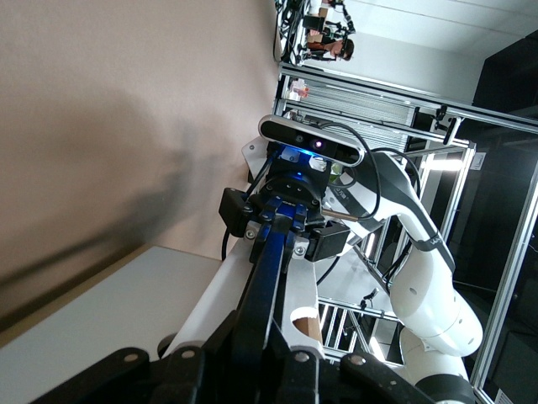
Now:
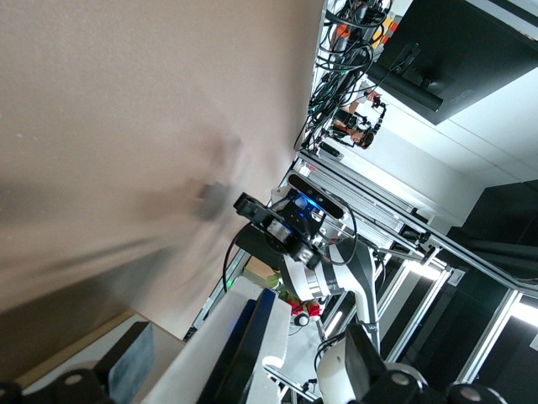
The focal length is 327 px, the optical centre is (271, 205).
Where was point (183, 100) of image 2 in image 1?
out of view
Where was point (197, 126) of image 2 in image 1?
out of view
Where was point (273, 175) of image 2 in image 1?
[263, 99]
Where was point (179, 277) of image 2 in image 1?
[197, 212]
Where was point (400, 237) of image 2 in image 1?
[413, 130]
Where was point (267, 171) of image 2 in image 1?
[254, 85]
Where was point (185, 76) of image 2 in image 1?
out of view
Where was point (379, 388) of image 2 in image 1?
on the gripper
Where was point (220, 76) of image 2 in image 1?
out of view
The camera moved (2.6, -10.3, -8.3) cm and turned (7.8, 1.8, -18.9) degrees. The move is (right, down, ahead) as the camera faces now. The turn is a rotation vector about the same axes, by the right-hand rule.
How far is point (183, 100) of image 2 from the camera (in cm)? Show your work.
In image 1: out of view, so can't triangulate
Estimated depth ≈ 28.4 cm
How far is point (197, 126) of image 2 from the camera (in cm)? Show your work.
In image 1: out of view, so can't triangulate
Estimated depth ≈ 34.1 cm
